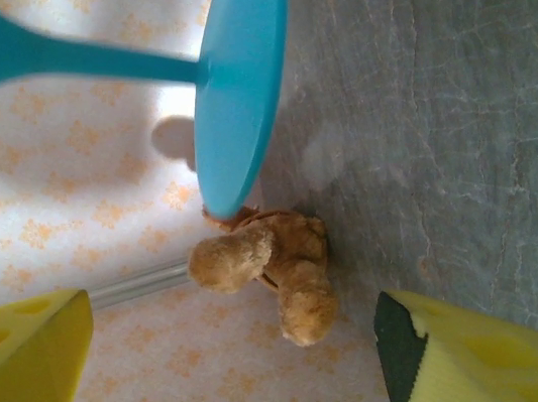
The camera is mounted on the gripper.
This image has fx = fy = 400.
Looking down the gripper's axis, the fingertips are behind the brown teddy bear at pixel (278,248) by 313 millimetres.
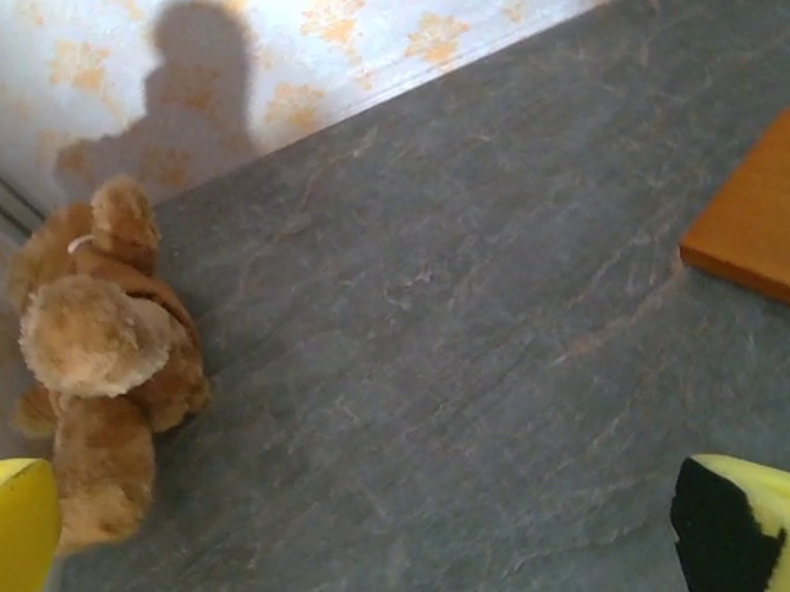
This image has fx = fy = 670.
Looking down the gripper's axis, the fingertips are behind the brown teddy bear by 217 millimetres.
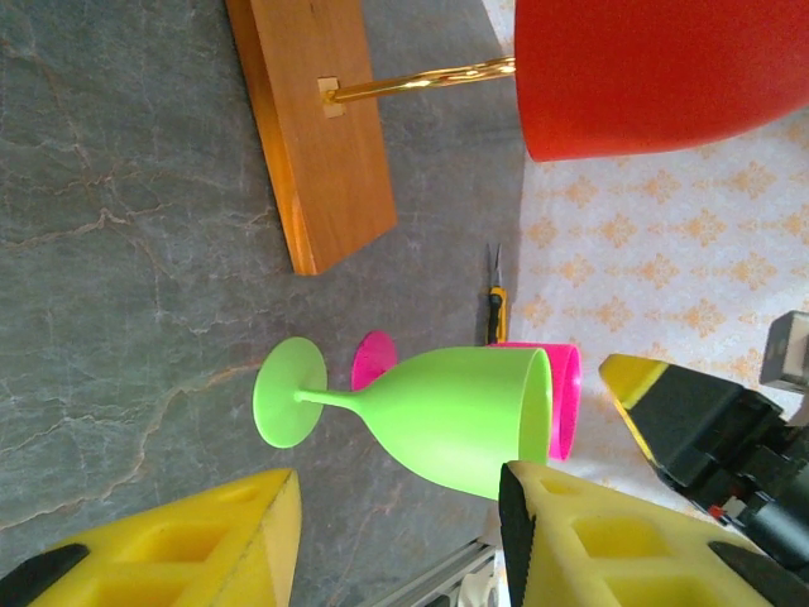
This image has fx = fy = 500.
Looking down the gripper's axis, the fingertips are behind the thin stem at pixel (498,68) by 256 millimetres.
